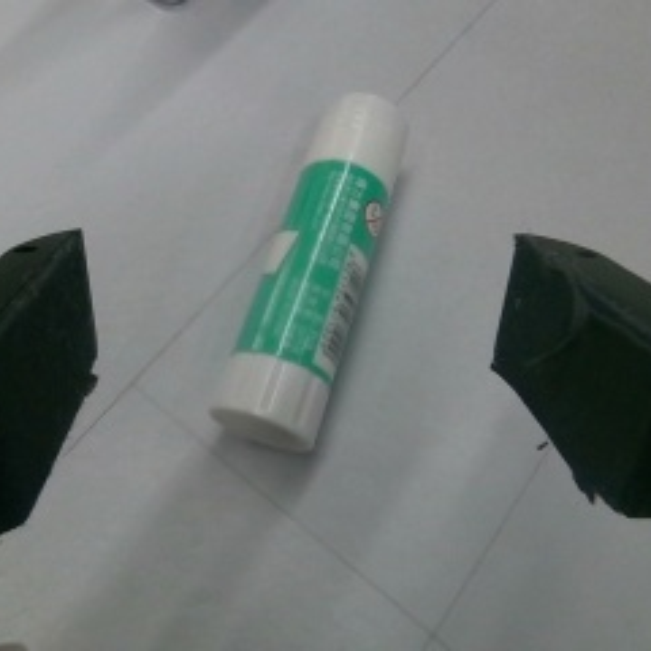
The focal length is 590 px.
1. distance camera the glue stick located at (283, 362)
Tell me briefly.
The distance between the lens and the glue stick located at (283, 362) is 0.129m.
2. Looking at the picture, what's the actual width of the glue stick located at (283, 362)? Tell me briefly.
In reality, the glue stick located at (283, 362) is 0.024m wide.
